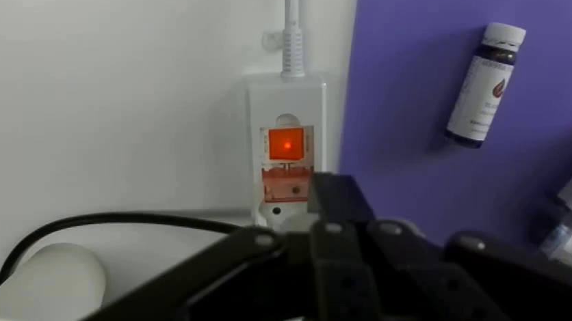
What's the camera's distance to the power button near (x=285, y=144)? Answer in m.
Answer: 0.314
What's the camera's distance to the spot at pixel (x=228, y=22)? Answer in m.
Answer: 0.320
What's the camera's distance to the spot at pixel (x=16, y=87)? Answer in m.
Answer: 0.323
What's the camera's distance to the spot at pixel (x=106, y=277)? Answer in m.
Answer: 0.377
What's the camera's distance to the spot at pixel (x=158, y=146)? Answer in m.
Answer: 0.345
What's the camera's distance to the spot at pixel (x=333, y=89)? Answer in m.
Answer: 0.341
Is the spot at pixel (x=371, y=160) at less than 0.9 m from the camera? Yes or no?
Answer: Yes.
